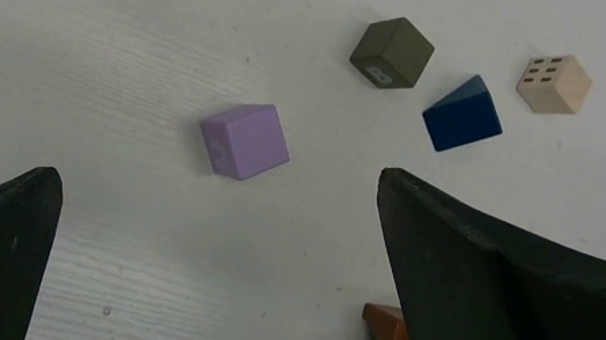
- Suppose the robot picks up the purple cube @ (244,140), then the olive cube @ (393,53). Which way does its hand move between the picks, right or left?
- Right
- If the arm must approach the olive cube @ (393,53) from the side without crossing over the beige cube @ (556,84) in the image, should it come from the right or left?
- Left
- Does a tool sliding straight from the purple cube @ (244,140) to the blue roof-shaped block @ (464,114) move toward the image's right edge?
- Yes
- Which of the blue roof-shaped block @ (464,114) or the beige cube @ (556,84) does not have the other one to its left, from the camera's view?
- The blue roof-shaped block
